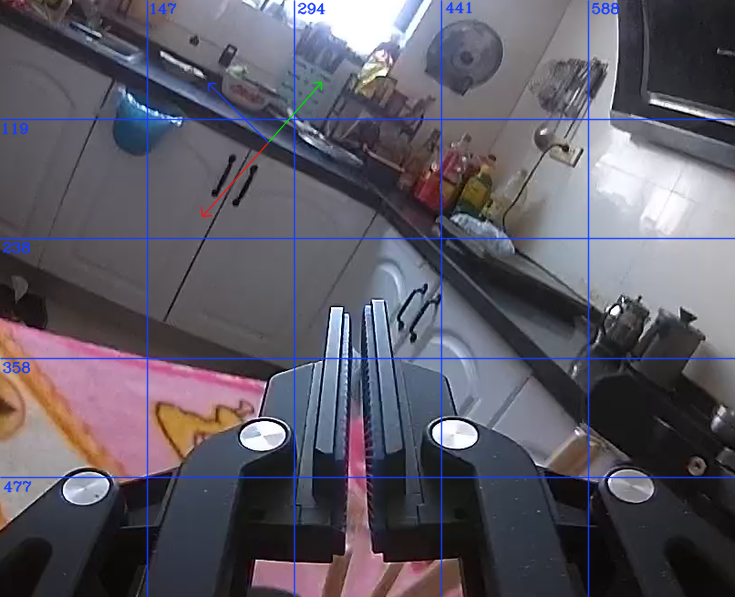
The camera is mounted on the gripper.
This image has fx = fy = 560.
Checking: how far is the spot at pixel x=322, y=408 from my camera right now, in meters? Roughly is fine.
The estimated depth of the spot at pixel x=322, y=408 from the camera is 0.1 m.
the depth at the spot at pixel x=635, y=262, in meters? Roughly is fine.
In camera coordinates, the spot at pixel x=635, y=262 has a depth of 1.4 m.
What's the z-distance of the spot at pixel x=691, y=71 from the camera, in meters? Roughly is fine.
In camera coordinates, the spot at pixel x=691, y=71 has a depth of 1.2 m.
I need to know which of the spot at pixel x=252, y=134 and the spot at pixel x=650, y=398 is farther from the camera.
When the spot at pixel x=252, y=134 and the spot at pixel x=650, y=398 are compared by camera distance, the farther is the spot at pixel x=252, y=134.
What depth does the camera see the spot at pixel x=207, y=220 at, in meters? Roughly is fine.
Looking through the camera, the spot at pixel x=207, y=220 is about 1.5 m away.
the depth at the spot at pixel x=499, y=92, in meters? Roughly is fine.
From where the picture was taken, the spot at pixel x=499, y=92 is about 2.1 m away.
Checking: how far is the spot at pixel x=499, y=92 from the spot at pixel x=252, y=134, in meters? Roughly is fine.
As the crow flies, the spot at pixel x=499, y=92 to the spot at pixel x=252, y=134 is 1.2 m.
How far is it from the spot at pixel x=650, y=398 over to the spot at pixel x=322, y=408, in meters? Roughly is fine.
The direct distance between the spot at pixel x=650, y=398 and the spot at pixel x=322, y=408 works out to 0.1 m.
